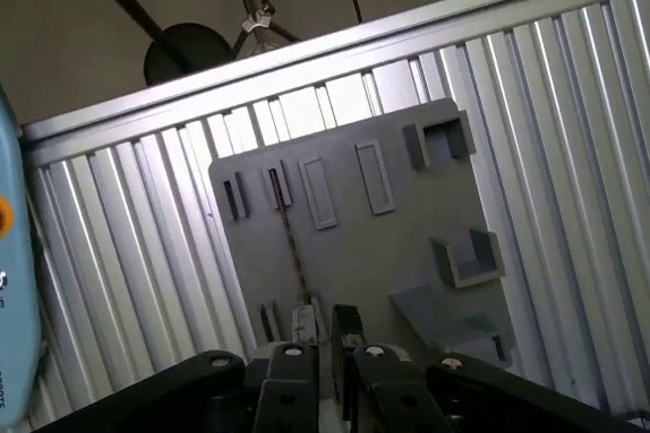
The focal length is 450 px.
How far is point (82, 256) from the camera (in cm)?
37.6
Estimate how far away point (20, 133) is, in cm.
34.6
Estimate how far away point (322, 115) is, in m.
0.364
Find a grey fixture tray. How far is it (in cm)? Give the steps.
Pixel: (394, 241)
Edges: (242, 290), (486, 229)
Size in pixels = sqrt((486 - 242)**2 + (290 - 229)**2) = 252 px
Real size ~ 19.9 cm
Distance from the camera = focal length * real size / size in pixels = 450 * 19.9 / 252 = 35.5 cm
